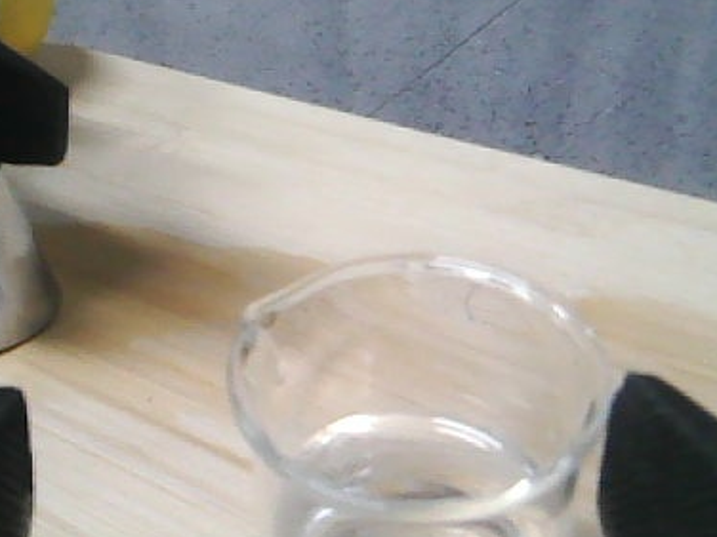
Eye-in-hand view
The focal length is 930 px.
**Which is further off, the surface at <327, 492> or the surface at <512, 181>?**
The surface at <512, 181>.

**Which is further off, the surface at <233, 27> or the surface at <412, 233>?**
The surface at <233, 27>.

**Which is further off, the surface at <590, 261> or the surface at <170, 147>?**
The surface at <170, 147>.

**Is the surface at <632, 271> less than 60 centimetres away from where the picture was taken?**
Yes.

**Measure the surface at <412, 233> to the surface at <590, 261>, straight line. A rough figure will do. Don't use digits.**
Five centimetres.

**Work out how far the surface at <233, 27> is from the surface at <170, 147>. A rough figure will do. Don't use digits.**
Sixteen centimetres.

